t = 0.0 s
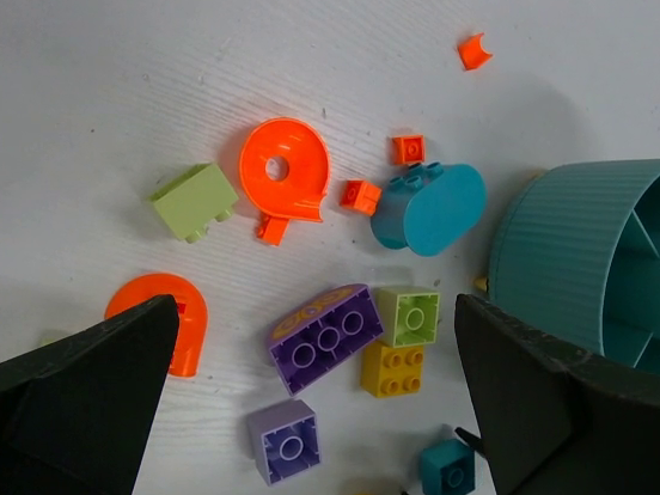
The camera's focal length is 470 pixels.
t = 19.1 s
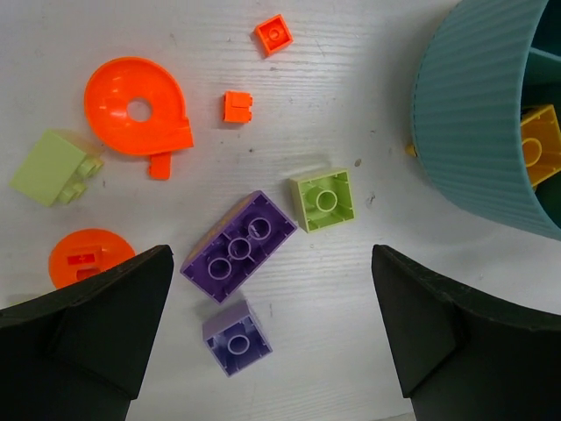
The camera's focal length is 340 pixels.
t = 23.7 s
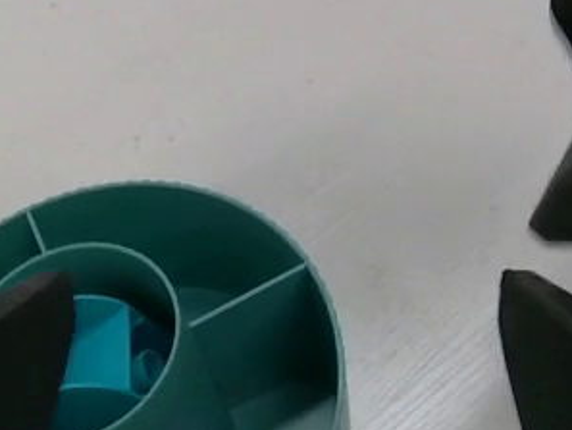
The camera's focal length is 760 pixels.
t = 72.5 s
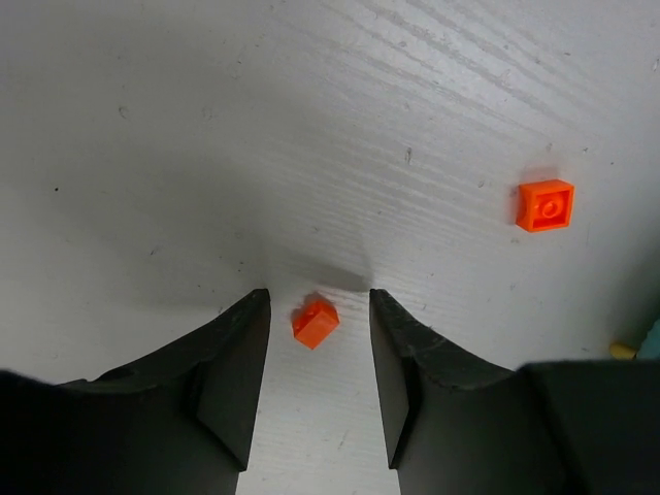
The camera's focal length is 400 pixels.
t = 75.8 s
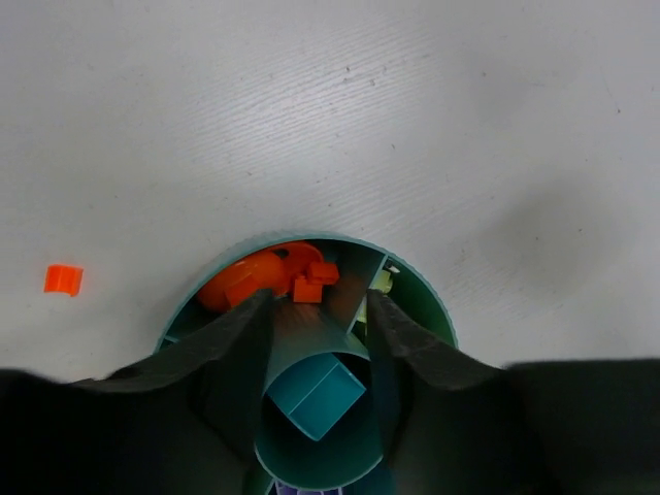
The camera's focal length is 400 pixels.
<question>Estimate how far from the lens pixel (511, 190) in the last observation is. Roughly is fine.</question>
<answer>~12 inches</answer>
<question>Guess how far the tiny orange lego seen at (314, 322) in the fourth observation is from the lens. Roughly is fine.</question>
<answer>~6 inches</answer>
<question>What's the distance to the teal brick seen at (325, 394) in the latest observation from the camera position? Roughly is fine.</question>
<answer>~7 inches</answer>
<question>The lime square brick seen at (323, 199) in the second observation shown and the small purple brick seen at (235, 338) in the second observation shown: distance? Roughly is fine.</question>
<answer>~4 inches</answer>
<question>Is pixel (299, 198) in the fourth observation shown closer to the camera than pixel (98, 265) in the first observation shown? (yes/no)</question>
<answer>yes</answer>
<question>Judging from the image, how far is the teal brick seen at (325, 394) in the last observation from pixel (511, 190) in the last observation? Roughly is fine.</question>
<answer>~9 inches</answer>
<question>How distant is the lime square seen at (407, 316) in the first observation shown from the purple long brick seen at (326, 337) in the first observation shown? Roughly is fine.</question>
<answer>~2 inches</answer>
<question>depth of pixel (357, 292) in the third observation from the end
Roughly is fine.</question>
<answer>~14 inches</answer>
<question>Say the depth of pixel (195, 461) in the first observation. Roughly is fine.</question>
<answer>~9 inches</answer>
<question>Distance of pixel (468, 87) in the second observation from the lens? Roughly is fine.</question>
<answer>~6 inches</answer>
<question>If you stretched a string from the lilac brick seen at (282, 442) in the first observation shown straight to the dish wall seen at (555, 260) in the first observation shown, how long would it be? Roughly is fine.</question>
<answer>~7 inches</answer>
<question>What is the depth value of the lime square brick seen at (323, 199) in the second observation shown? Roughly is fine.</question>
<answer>~8 inches</answer>
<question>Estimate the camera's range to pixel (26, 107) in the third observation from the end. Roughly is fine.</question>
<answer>~17 inches</answer>
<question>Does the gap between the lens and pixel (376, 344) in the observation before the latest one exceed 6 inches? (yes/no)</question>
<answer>no</answer>
